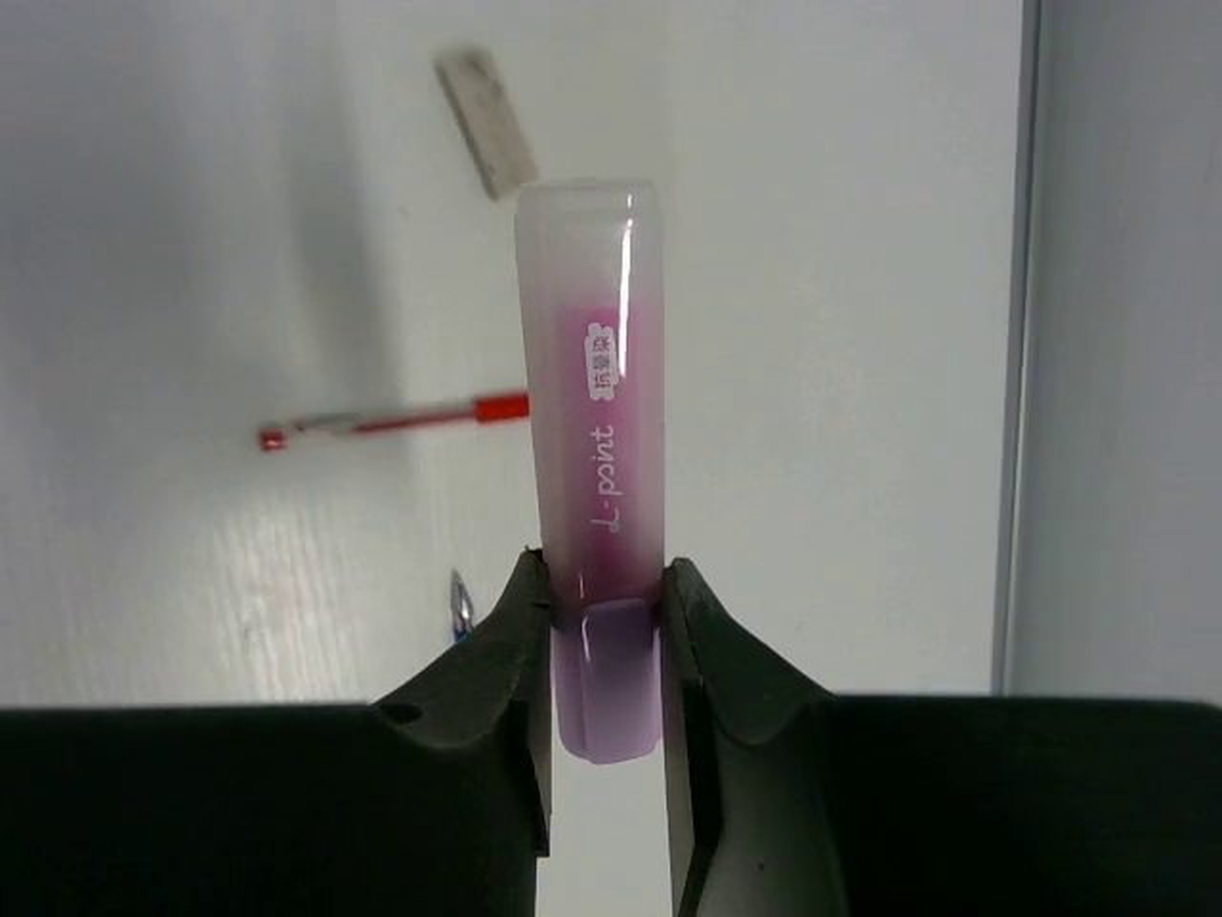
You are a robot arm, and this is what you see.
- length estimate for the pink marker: 0.109 meters
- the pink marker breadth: 0.022 meters
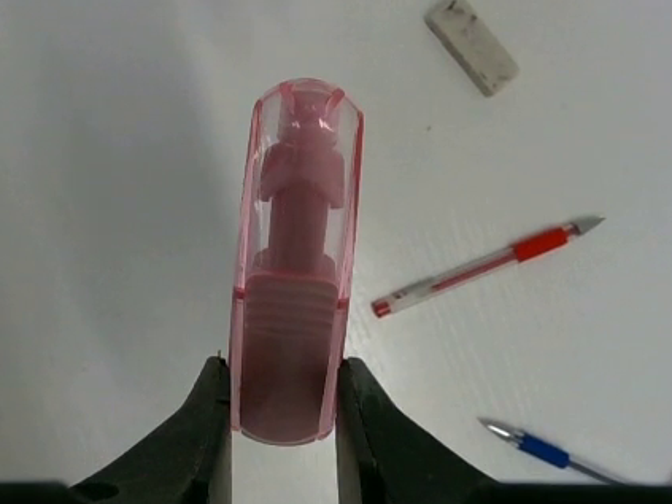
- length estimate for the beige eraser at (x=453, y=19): 0.056 meters
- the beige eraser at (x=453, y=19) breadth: 0.024 meters
